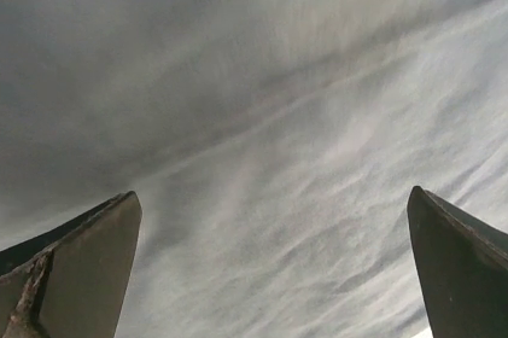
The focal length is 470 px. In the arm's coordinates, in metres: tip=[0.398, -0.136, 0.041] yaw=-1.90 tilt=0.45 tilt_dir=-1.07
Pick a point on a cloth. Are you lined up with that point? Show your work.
Cloth: at (267, 40)
Spot straight below the gripper: (248, 156)
Error right in the picture ≈ 0.007 m
Error up in the picture ≈ 0.044 m
Picture right, in the arm's axes = (cos(yaw), sin(yaw)) = (cos(-1.90), sin(-1.90)) = (-0.323, -0.946)
Picture up, in the arm's axes = (-sin(yaw), cos(yaw)) = (0.946, -0.323)
Move = error right · picture right + error up · picture up = 0.007 · (-0.323, -0.946) + 0.044 · (0.946, -0.323) = (0.039, -0.021) m
Target = tip + move = (0.398, -0.136) + (0.039, -0.021) = (0.437, -0.157) m
Length of the move = √(0.039² + (-0.021)²) = 0.044 m
Lined up (within 0.02 m)? 0.044 ≥ 0.02, so no
